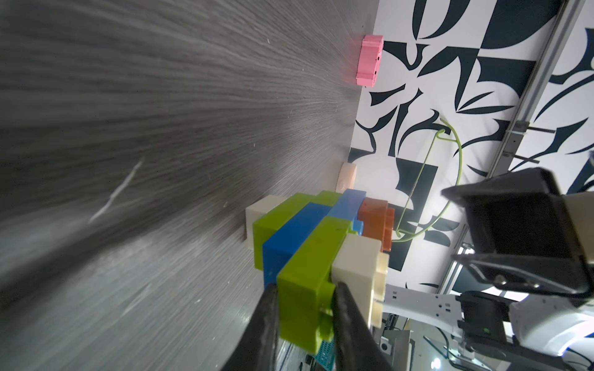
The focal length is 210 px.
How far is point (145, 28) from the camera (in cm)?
6.5
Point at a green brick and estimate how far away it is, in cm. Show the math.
Location: (306, 287)
Edge pixels: (277, 278), (334, 287)
Span in the image = sqrt((334 - 277)**2 + (287 - 278)**2) = 58 px
Physical span ~ 2.4 cm
Depth = focal length * physical span / span in the image = 210 * 2.4 / 58 = 8.7 cm
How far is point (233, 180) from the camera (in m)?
0.13
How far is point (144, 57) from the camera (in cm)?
6.7
